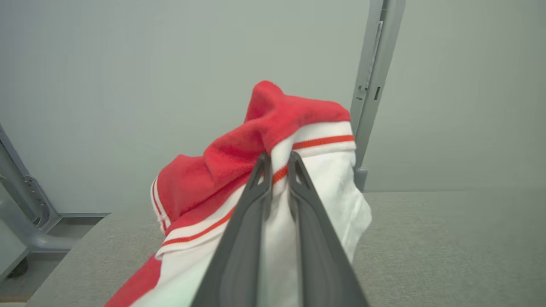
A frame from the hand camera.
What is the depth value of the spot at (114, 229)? 33.1 cm
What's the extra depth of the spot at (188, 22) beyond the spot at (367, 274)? 19.4 cm
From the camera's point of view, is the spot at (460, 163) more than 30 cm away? Yes
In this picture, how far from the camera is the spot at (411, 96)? 55.0 cm
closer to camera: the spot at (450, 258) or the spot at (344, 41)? The spot at (450, 258)
